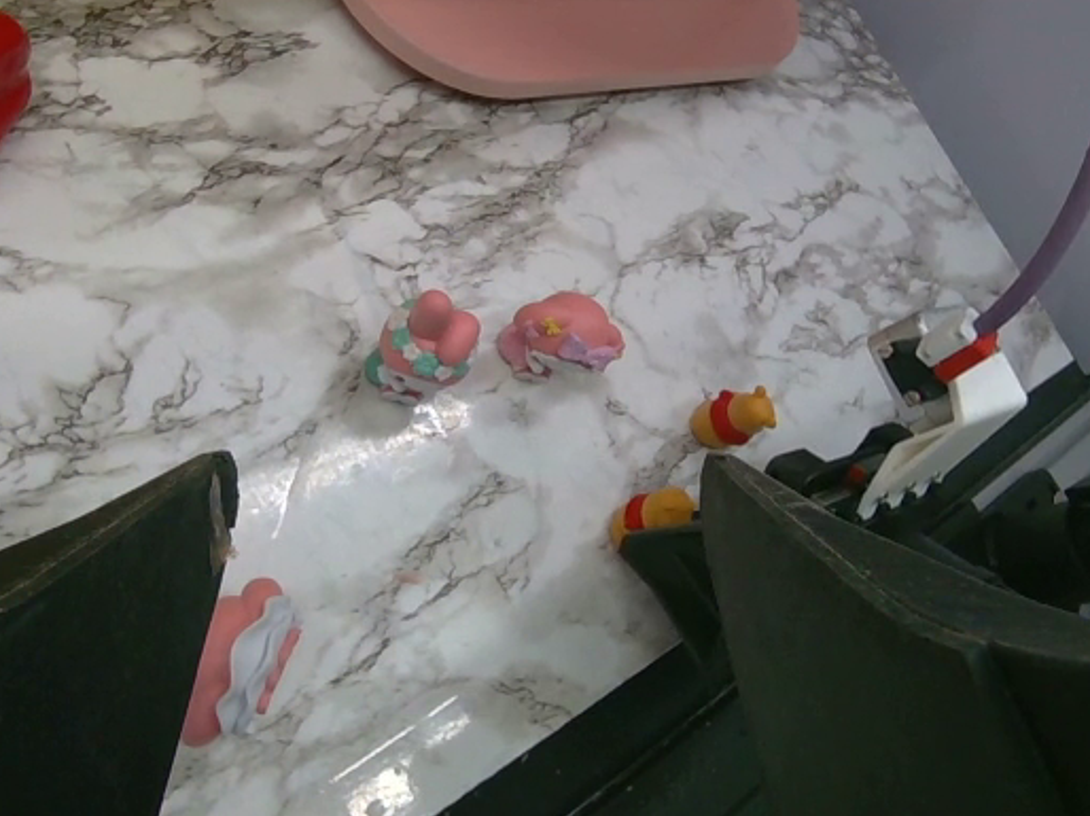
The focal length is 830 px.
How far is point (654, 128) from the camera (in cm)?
56.7
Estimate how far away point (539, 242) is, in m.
0.48
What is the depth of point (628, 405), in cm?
46.6
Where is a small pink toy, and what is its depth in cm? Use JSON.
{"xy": [558, 335], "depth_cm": 39.7}
